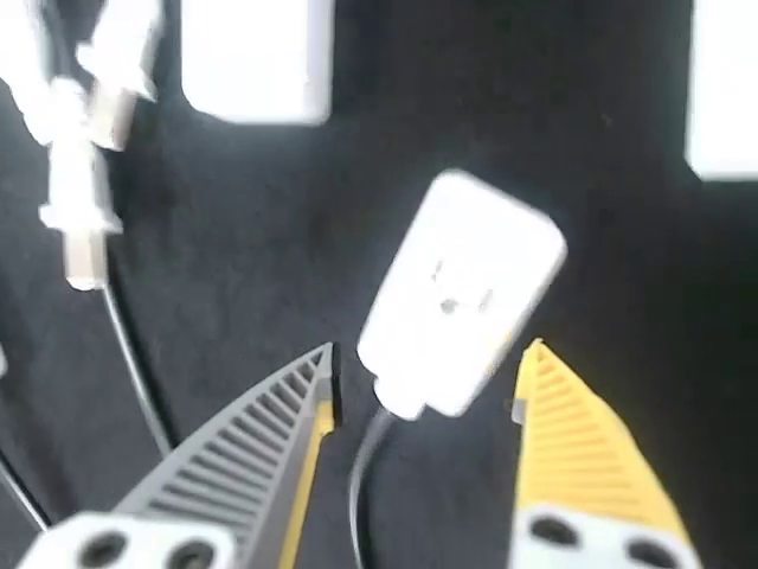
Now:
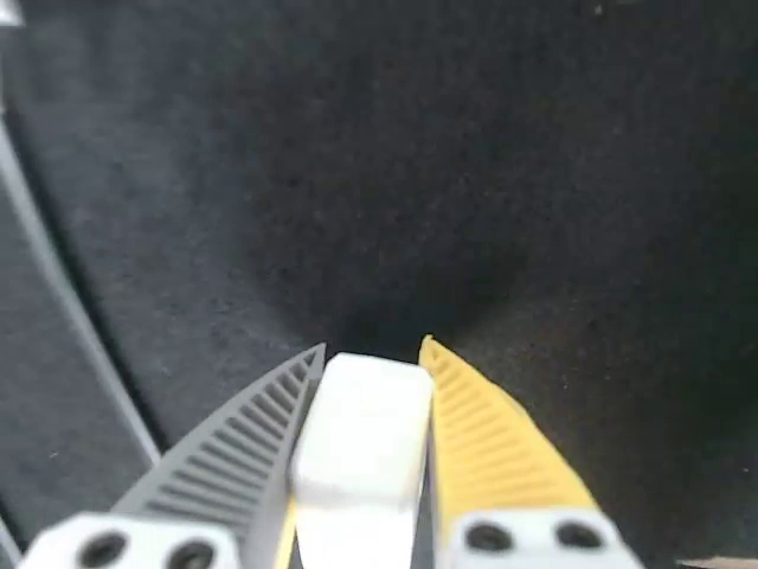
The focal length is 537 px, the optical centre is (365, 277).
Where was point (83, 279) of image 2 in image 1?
[166, 402]
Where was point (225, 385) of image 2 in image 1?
hidden
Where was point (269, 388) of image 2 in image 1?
on the gripper
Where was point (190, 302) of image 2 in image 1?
hidden
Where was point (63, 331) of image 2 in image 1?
[153, 445]
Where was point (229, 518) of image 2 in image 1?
on the gripper
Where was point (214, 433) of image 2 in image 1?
on the gripper
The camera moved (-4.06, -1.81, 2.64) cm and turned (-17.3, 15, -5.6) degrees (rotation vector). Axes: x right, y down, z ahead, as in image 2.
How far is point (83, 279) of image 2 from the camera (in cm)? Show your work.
In image 1: (166, 402)
Lens distortion: small
With the camera's turn undone = (166, 402) rotated by (17.3, -15, 5.6) degrees = (-15, 213)
Parallax in x = -15 − 83 = -98 px
Pixels from centre = -15 − 365 = -380 px
Depth = (focal length × move right − pixels from centre × move ahead) ÷ parallax = (537 × (-4.06) − (-380) × 2.64) ÷ (-98) = (-2180.22 − (-1003.2)) ÷ (-98) = -1177.02 ÷ (-98) = 12.0 cm
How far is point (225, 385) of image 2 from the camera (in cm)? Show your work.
In image 1: hidden, so can't triangulate
Depth ≈ 13.1 cm
